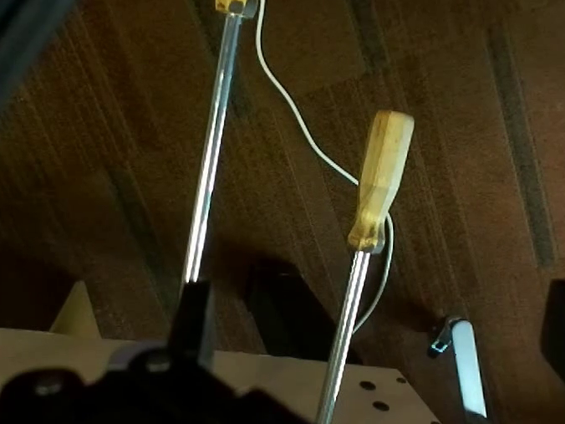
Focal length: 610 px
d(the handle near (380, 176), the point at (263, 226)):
0.89m
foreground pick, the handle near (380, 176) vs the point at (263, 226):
the handle near (380, 176)
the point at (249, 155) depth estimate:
1.36m
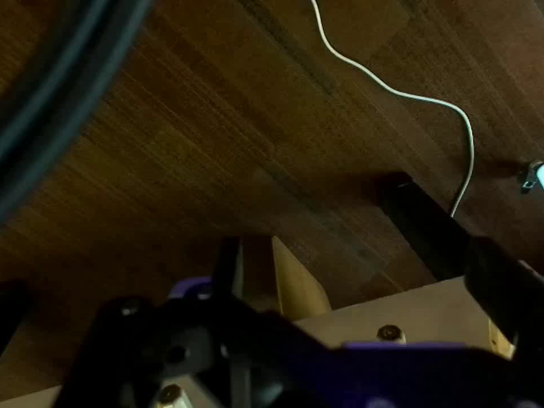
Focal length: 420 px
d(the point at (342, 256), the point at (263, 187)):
0.40m
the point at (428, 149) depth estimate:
1.35m
